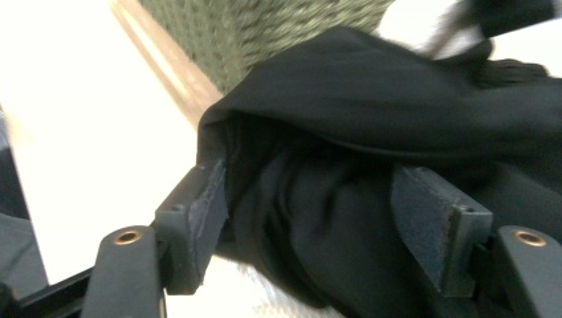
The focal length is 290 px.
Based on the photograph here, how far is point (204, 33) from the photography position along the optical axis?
208 millimetres

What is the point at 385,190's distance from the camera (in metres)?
0.111

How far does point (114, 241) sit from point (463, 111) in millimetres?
102

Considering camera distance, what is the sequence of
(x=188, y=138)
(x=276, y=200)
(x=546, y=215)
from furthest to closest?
(x=188, y=138) → (x=276, y=200) → (x=546, y=215)

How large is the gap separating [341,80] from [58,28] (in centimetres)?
31.6

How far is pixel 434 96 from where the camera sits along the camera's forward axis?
0.090 meters

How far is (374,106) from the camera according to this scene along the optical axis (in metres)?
0.092

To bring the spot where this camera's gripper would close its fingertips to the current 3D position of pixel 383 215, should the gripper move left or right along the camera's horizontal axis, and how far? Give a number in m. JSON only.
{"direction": "right", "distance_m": 0.028}

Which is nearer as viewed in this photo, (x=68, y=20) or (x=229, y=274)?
(x=229, y=274)

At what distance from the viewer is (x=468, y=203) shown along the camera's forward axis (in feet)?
0.241

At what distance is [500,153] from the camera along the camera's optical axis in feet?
0.290

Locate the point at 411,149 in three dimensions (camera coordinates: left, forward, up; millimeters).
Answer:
(-43, 94, 3)

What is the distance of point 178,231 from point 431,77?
0.089 metres

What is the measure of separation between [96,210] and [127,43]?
0.167 metres

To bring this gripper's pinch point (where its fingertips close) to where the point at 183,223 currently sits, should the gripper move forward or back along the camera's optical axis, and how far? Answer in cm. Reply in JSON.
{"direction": "back", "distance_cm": 4.2}

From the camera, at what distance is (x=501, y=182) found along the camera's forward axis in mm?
91

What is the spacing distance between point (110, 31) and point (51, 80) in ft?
0.239

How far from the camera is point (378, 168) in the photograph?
114 millimetres

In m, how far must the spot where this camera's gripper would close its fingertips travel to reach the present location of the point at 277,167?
0.022

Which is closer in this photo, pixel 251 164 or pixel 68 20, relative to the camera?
pixel 251 164

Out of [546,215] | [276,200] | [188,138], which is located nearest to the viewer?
[546,215]

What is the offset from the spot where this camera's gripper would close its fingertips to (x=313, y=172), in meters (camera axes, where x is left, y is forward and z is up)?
(-0.005, 0.011, 0.000)

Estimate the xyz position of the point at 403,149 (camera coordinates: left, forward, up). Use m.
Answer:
(-0.040, 0.095, 0.003)

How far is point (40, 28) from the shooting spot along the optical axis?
0.920ft

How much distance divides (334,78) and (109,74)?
0.229 meters

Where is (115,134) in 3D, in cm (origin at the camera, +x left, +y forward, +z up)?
(12.5, 21.8, 1.8)

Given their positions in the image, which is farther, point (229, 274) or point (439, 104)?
point (229, 274)
